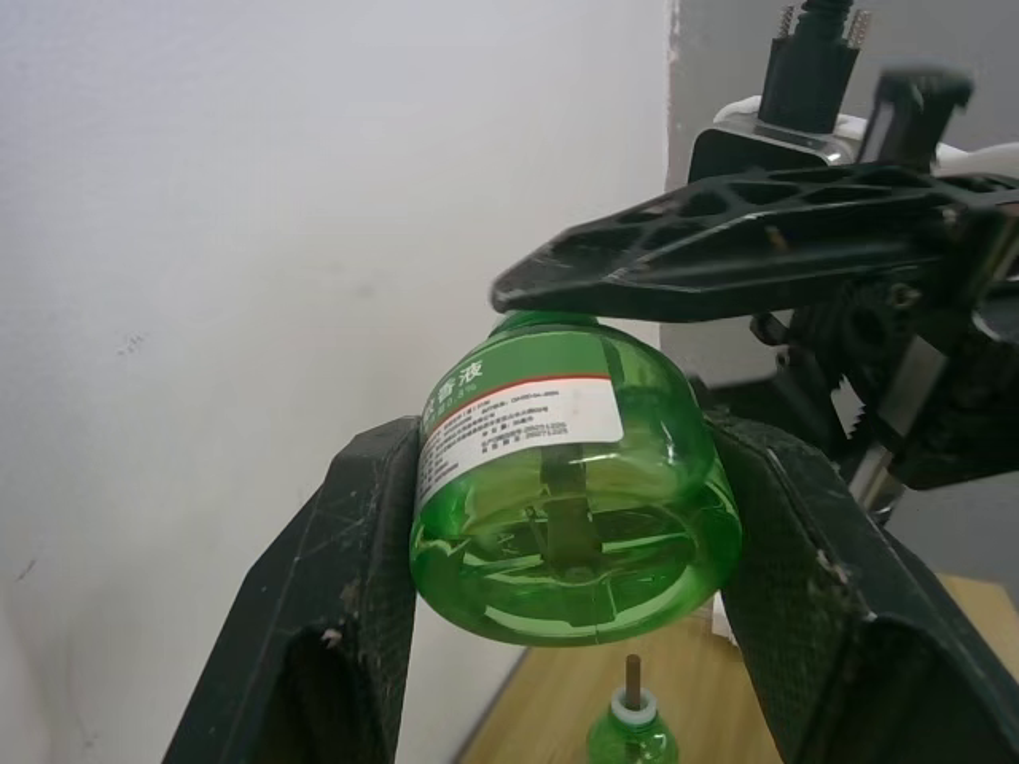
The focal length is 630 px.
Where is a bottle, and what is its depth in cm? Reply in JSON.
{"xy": [578, 524], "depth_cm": 7.2}
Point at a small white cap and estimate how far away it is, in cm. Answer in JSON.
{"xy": [631, 717], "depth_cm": 28.3}
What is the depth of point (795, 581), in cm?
6.5
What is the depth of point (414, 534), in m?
0.076
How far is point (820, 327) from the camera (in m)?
0.126
